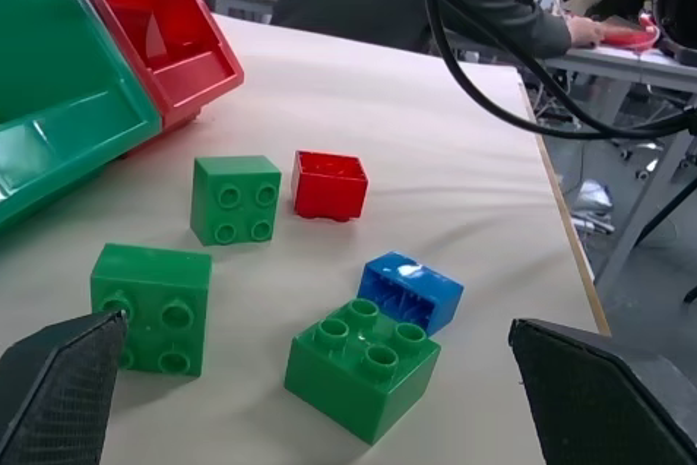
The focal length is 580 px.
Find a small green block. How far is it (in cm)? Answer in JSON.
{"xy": [235, 189], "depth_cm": 23.0}
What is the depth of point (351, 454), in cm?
15.7
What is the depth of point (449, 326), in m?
0.214
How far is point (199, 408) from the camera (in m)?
0.163
